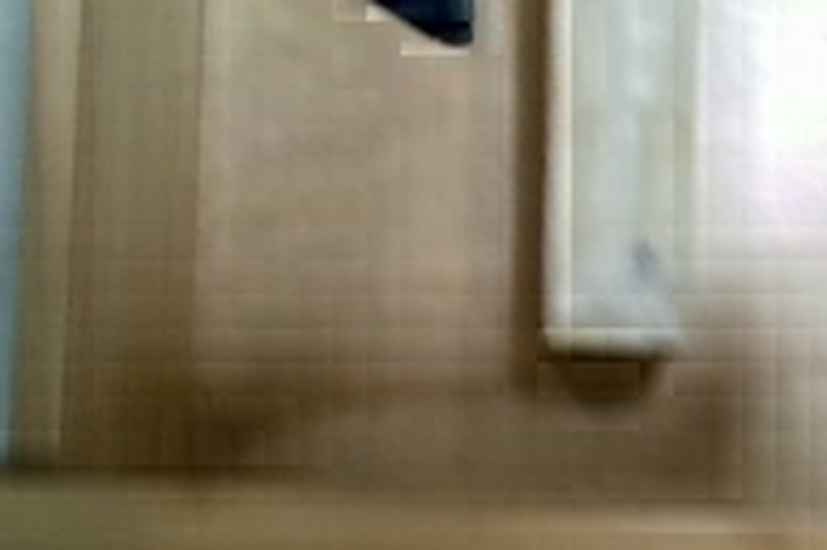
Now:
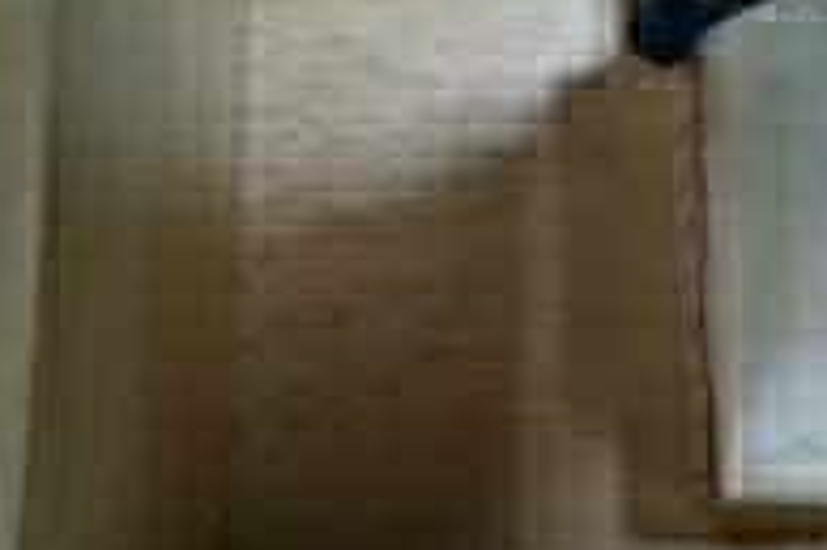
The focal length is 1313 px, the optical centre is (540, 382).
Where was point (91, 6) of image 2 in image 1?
[103, 45]
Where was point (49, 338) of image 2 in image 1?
[81, 235]
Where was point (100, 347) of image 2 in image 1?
[109, 240]
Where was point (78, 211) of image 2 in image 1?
[96, 163]
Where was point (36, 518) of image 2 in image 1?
[75, 332]
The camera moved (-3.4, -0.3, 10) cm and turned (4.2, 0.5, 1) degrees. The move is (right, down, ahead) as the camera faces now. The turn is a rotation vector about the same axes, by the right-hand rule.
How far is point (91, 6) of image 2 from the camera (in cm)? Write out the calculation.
In image 1: (103, 45)
Lens distortion: small
Corrected for the turn = (103, 45) rotated by (-4.2, -0.5, -1) degrees = (92, 153)
Shift in y = 153 - 6 = 147 px
Pixels from centre = 153 - 382 = -229 px
Depth = (focal length × move down - pixels from centre × move ahead) / shift = (1313 × (-0.3) - (-229) × 10) / 147 = (-393.9 - (-2290)) / 147 = 1896.1 / 147 = 12.9 cm
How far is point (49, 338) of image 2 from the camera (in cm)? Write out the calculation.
In image 1: (81, 235)
Lens distortion: small
Corrected for the turn = (81, 235) rotated by (-4.2, -0.5, -1) degrees = (69, 340)
Shift in x = 69 - 49 = 20 px
Pixels from centre = 69 - 540 = -471 px
Depth = (focal length × move right - pixels from centre × move ahead) / shift = (1313 × (-3.4) - (-471) × 10) / 20 = (-4464.2 - (-4710)) / 20 = 245.8 / 20 = 12.3 cm
